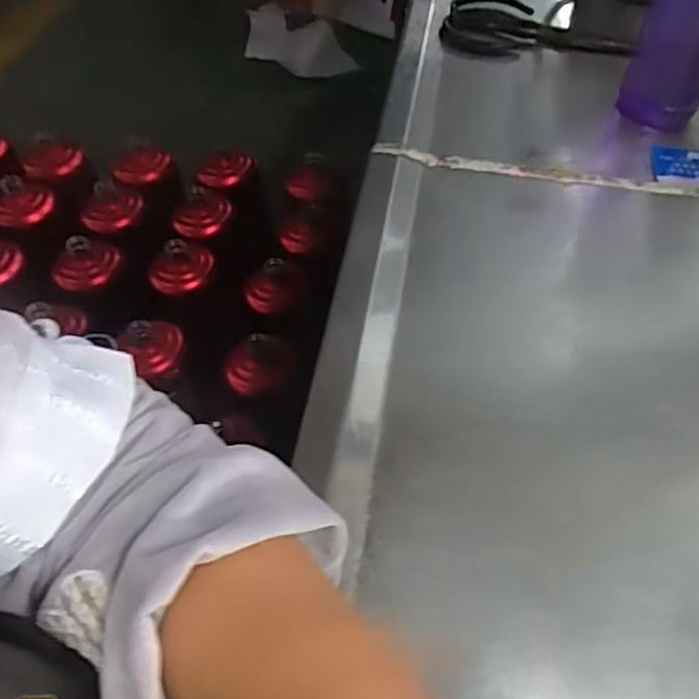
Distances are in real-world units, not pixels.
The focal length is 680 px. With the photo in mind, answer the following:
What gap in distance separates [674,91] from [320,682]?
0.558m

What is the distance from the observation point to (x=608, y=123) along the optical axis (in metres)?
0.620

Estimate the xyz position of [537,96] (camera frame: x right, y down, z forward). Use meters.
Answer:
(0.183, -0.244, 0.641)

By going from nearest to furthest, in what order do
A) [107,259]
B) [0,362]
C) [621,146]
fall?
[0,362] → [621,146] → [107,259]

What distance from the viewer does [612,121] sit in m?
0.622

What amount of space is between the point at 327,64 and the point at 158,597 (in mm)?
1922

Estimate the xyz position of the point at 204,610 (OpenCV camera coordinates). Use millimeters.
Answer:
(-50, 92, 251)

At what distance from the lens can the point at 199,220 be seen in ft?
2.799

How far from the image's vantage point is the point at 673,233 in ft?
1.779

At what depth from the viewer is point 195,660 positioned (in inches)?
9.81

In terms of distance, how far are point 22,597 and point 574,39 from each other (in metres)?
0.699

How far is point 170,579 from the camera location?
0.791 feet

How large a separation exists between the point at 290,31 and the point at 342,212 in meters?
1.389

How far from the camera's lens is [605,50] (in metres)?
0.688

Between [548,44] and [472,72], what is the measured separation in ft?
0.355

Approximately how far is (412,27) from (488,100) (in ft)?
0.456

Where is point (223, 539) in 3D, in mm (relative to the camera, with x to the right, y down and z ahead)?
(-43, 67, 251)

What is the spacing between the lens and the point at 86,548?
271 millimetres

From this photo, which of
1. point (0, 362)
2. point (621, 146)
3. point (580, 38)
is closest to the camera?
point (0, 362)

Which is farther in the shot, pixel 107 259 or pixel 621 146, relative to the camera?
pixel 107 259

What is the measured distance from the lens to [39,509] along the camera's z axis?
10.74 inches
